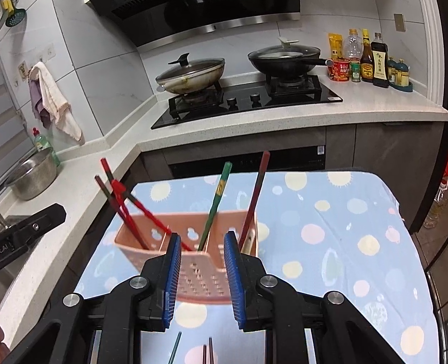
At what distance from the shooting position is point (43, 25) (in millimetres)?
469

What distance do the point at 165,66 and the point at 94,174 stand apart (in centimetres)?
81.2

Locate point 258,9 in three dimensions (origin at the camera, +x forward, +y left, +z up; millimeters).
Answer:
(832, -192, 828)

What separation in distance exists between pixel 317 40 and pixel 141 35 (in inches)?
36.91

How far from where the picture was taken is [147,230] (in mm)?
318

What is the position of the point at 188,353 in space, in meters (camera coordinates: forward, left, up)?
(0.251, 0.045, -0.250)

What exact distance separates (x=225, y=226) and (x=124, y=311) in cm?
23.7

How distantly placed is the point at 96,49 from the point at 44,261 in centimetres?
84.9

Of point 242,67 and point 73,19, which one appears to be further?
point 242,67

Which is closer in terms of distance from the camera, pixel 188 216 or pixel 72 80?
pixel 188 216

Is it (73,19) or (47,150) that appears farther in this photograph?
(47,150)

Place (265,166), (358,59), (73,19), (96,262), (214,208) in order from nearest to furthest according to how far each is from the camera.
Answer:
1. (265,166)
2. (214,208)
3. (96,262)
4. (73,19)
5. (358,59)

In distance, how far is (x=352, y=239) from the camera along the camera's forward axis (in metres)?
0.353

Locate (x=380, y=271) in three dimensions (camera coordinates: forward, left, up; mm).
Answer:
(285, -269, -147)

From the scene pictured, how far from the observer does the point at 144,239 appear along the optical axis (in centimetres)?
31.9

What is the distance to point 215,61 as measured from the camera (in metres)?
0.866

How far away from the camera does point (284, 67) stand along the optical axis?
0.775m

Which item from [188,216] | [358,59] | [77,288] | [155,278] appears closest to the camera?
[155,278]

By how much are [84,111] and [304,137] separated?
0.821 m

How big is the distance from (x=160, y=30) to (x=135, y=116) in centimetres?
47.9

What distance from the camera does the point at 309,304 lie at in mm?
73

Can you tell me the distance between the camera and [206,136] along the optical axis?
2.412 feet

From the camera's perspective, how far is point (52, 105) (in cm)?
63.5
